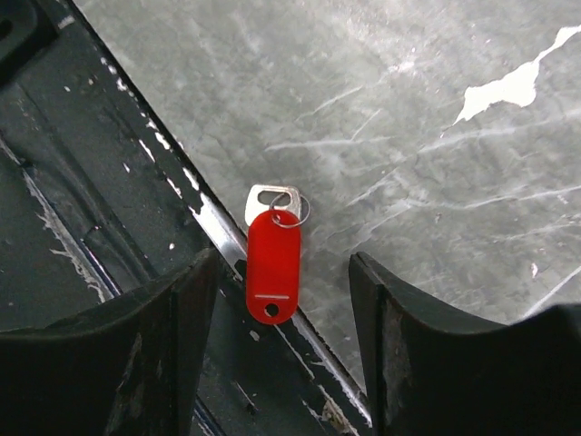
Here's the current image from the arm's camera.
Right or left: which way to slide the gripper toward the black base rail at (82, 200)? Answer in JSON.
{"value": "left"}
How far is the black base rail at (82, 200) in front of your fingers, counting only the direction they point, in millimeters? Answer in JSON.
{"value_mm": 25}
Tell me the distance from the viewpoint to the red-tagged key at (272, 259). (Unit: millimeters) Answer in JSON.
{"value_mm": 149}
